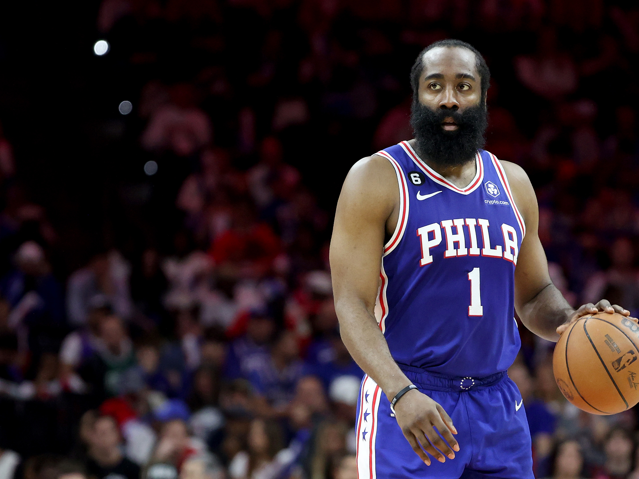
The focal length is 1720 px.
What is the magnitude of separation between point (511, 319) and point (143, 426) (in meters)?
7.85

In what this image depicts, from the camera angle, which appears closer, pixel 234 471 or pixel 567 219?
pixel 234 471

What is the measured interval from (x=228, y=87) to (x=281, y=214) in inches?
105

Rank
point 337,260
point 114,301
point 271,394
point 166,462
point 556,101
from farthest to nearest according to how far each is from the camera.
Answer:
point 556,101 > point 114,301 > point 271,394 > point 166,462 > point 337,260

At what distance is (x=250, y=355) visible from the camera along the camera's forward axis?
50.3 feet

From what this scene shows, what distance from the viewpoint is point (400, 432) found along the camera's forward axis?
18.0 feet

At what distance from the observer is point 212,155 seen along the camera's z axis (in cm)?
1995

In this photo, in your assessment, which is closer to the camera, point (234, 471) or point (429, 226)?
point (429, 226)

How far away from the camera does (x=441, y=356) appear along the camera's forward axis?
5602mm

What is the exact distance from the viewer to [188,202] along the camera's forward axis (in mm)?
19559

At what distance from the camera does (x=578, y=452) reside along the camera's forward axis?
1229 cm

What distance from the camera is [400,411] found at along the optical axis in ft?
16.6

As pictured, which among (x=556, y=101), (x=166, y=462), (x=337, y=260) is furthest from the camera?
(x=556, y=101)

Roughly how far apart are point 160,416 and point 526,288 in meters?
7.34

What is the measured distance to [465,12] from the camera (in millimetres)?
21066

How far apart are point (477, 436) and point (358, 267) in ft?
2.19

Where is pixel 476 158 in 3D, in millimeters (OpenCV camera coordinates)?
(577, -300, 6345)

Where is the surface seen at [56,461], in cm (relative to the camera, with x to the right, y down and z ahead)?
(-175, 148, 1144)

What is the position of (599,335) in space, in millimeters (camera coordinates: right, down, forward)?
(917, 314, 5650)

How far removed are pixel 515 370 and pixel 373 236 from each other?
8322 mm

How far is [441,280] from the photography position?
18.6ft

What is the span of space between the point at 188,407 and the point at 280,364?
44.4 inches
